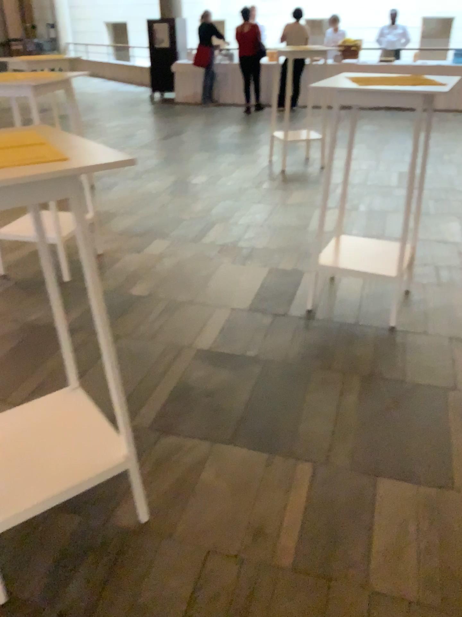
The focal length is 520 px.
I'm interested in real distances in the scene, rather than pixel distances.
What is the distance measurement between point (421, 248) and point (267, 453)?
2269mm

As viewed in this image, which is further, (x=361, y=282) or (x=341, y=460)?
(x=361, y=282)

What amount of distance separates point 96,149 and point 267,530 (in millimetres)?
1269

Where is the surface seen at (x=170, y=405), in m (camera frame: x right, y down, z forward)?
(-0.26, 0.42, 2.25)

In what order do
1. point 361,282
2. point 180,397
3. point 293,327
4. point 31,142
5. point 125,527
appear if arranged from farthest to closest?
1. point 361,282
2. point 293,327
3. point 180,397
4. point 125,527
5. point 31,142

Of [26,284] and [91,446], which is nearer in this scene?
[91,446]

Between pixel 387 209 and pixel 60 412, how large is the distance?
11.2ft

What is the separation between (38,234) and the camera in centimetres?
171

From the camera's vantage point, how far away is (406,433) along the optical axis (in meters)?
2.08

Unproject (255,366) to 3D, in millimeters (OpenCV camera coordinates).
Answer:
(111, 287, 2498)

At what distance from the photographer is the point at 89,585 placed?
1.53m

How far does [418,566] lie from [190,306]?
6.04 feet

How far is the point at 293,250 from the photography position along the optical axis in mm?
3697

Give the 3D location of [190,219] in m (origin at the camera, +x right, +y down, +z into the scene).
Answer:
(-0.35, -0.73, 4.33)

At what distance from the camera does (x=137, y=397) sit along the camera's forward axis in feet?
7.50

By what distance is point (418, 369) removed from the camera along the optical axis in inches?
96.6

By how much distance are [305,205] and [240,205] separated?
0.58 m

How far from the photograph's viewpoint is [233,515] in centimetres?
174

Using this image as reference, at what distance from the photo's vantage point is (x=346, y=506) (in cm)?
177

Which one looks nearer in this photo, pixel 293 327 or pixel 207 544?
pixel 207 544

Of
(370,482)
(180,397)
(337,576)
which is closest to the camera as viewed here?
(337,576)

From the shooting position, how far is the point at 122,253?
3.70 metres

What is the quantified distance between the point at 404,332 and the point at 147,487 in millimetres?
1584
